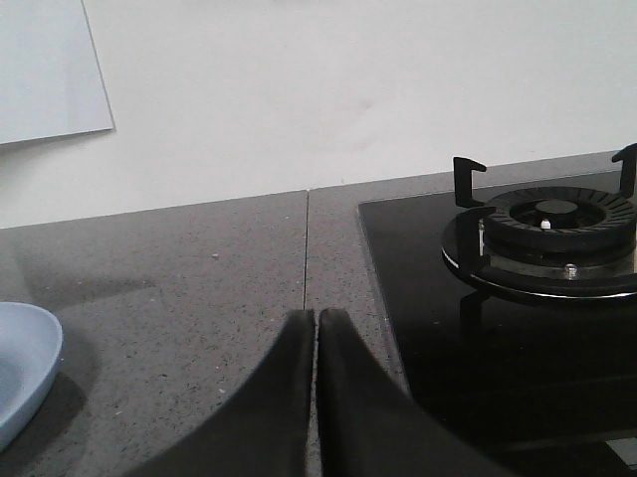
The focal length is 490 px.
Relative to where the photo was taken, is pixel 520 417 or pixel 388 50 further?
pixel 388 50

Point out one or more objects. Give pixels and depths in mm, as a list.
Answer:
- burner (552, 234): 354 mm

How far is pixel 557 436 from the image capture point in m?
0.22

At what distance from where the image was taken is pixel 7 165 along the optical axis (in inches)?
25.46

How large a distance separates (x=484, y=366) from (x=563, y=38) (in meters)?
0.48

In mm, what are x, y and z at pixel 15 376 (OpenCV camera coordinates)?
(-189, 95, 308)

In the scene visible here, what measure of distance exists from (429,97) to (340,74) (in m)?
0.11

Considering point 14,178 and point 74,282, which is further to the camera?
point 14,178

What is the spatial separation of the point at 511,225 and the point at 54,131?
0.54m

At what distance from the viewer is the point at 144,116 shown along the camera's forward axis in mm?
626

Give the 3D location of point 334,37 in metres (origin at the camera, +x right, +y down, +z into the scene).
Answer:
(0.017, -0.221, 0.590)

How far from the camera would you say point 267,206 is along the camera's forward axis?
0.60 meters

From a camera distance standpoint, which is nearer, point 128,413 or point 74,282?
point 128,413

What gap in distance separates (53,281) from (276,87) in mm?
329

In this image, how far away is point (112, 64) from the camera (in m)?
0.61

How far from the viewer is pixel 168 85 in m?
0.61

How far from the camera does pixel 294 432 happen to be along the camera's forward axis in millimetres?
68

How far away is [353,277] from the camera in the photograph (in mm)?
401
